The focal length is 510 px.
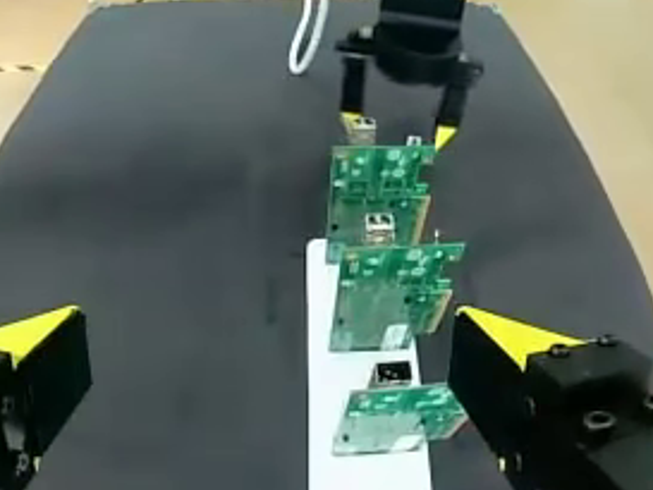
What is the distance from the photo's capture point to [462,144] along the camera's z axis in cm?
52.2

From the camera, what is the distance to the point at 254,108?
0.550 meters

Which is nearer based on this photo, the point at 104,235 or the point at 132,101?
the point at 104,235

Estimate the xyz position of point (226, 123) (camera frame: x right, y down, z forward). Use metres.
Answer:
(-0.109, -0.132, 0.532)

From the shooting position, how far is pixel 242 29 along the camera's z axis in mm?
659

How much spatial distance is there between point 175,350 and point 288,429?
104 millimetres

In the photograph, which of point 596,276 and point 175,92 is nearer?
point 596,276

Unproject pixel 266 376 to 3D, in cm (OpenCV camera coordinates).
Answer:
(-4.2, 9.8, 36.1)

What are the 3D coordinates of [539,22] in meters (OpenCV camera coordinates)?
(1.100, -1.064, 2.210)

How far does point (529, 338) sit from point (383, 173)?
8.90 inches

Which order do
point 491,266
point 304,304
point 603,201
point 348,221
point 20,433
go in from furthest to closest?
1. point 603,201
2. point 491,266
3. point 304,304
4. point 348,221
5. point 20,433

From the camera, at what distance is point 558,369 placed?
0.262 ft

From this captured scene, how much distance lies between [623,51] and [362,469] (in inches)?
100.02

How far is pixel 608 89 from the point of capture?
6.182ft

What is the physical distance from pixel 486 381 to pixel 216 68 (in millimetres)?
580

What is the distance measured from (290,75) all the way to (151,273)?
31.5cm

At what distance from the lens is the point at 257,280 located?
0.412 metres

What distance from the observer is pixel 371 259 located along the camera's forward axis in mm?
262

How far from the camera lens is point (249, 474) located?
315 mm

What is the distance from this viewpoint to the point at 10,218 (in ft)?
1.420

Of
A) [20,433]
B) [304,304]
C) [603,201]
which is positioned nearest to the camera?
[20,433]

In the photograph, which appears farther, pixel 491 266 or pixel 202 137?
pixel 202 137

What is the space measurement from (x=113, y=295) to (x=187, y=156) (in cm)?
17.5
